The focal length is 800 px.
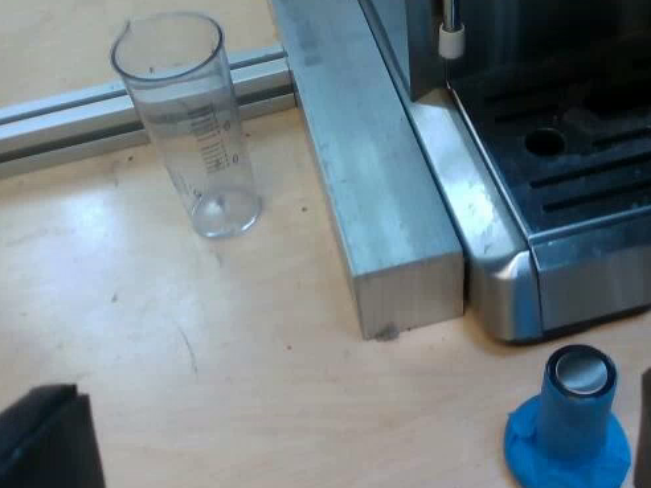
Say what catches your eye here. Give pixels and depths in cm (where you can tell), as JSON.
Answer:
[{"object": "measuring glass", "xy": [191, 118]}, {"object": "wooden table", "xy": [244, 369], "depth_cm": 39.2}, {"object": "blue tamper", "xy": [570, 429], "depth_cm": 29.6}, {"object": "metal block", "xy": [363, 171], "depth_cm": 39.6}]

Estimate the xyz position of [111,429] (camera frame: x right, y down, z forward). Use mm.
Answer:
(-100, 87, 381)

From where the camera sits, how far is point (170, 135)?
39.1 centimetres

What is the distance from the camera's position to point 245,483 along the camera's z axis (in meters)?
0.353

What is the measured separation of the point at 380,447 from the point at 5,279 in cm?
23.5

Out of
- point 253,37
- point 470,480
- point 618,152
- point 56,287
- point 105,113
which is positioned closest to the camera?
point 470,480

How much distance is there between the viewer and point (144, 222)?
46.6 cm

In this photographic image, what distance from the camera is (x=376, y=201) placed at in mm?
381

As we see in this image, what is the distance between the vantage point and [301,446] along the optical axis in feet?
1.184

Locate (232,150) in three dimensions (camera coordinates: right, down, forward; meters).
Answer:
(-0.047, -0.048, 0.411)

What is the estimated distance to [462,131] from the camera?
0.399m

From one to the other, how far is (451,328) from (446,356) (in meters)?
0.016

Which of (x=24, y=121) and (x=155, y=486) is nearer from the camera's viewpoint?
(x=155, y=486)

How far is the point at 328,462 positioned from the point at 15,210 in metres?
0.257

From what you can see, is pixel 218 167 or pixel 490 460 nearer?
pixel 490 460

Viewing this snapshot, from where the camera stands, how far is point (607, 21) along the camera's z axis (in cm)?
41.4

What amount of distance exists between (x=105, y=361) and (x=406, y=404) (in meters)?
0.154

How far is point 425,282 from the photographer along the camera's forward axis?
36.6 cm
